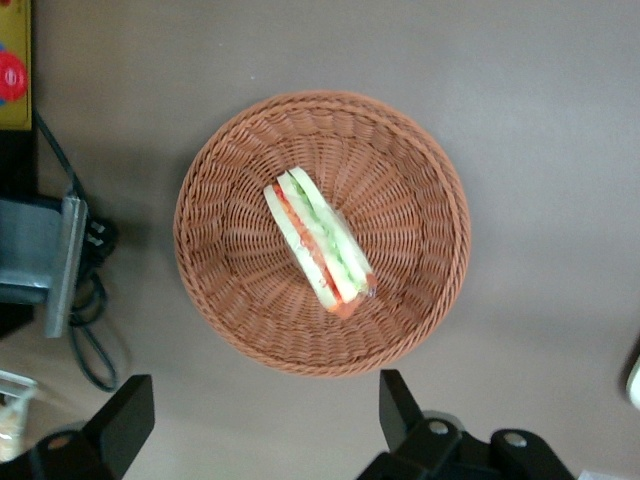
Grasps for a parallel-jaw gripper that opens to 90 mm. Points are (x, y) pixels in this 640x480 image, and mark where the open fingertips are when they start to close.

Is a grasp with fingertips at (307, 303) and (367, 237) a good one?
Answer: Yes

